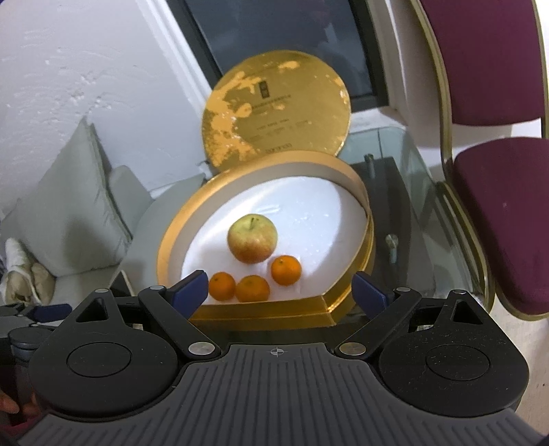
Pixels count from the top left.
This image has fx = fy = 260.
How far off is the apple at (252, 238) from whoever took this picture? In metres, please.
0.374
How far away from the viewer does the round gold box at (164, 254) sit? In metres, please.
0.434
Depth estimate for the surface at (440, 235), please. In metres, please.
0.395
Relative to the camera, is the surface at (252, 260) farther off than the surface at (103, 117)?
No.
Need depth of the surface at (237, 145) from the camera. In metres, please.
0.581
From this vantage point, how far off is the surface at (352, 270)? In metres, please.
0.282
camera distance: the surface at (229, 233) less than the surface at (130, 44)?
Yes.
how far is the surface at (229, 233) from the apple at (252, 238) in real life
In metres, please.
0.044
